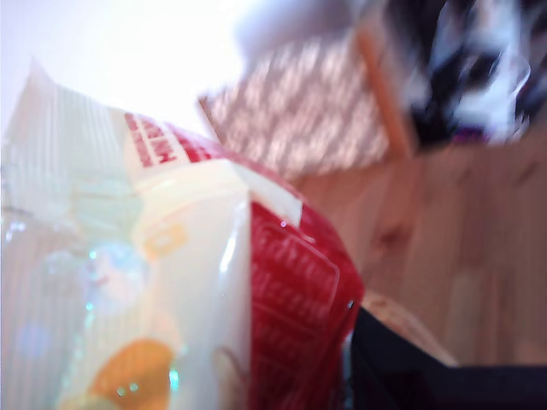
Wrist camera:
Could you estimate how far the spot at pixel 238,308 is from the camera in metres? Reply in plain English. Seen from the camera, the spot at pixel 238,308 lies at a depth of 0.082 m.
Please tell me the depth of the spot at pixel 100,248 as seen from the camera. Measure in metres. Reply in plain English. The scene depth at the spot at pixel 100,248 is 0.081 m.
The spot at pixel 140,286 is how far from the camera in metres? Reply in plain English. Along the camera's viewing axis, the spot at pixel 140,286 is 0.077 m out.
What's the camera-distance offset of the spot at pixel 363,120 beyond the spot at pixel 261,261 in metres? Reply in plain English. Behind the spot at pixel 261,261, at a greater camera distance, sits the spot at pixel 363,120, by 0.444 m.
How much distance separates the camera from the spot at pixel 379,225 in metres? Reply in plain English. The camera is separated from the spot at pixel 379,225 by 0.444 m.
